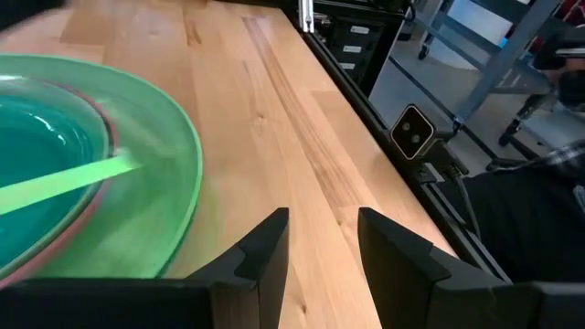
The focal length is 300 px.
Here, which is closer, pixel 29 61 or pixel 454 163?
pixel 29 61

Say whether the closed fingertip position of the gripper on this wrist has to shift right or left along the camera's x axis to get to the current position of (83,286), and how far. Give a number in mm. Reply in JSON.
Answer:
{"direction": "left", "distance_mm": 35}

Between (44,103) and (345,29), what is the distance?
1.871 ft

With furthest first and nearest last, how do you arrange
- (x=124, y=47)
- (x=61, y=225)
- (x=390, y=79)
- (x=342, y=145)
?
(x=390, y=79), (x=124, y=47), (x=342, y=145), (x=61, y=225)

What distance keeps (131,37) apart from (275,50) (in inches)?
7.62

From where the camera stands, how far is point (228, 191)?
24.3 cm

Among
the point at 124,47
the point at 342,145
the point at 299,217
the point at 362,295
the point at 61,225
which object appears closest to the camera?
the point at 61,225

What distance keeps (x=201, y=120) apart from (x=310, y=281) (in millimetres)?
187

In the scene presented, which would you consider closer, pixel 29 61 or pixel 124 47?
pixel 29 61

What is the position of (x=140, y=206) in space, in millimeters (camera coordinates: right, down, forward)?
(-98, 24, 186)

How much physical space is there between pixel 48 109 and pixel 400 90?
7.329ft

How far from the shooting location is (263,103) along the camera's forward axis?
1.115ft

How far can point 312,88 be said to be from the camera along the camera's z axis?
38.7 cm

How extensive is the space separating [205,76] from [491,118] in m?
2.440

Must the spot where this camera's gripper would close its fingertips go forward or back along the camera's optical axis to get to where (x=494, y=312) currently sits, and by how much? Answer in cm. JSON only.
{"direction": "back", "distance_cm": 6.7}

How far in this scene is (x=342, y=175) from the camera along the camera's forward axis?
0.942ft

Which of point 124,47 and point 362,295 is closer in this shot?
point 362,295

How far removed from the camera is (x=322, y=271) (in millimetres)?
213

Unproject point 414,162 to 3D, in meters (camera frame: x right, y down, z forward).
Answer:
(0.122, -0.005, 0.302)

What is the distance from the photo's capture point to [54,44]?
1.083 ft

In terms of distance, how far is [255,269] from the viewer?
0.062 metres

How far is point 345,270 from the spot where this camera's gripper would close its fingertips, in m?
0.125

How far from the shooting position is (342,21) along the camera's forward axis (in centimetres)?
61.8

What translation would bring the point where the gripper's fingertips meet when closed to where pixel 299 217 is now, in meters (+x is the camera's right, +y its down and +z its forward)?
(-0.007, 0.022, 0.131)

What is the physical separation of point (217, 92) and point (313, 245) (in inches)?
8.14

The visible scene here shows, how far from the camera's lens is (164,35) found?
1.313 feet

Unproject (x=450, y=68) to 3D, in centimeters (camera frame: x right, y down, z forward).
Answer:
(141.8, -90.2, 268.8)
